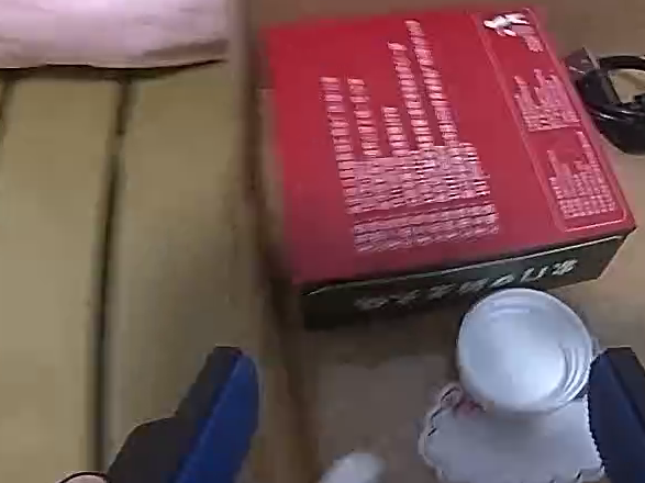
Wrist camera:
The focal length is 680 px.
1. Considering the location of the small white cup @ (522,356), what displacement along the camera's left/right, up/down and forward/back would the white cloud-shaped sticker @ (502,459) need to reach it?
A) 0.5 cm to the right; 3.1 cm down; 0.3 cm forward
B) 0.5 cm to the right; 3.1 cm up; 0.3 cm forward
B
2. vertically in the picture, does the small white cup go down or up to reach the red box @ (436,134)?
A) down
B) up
B
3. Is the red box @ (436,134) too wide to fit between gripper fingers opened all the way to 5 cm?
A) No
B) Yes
B
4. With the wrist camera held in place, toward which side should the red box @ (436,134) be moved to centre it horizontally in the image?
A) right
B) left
B
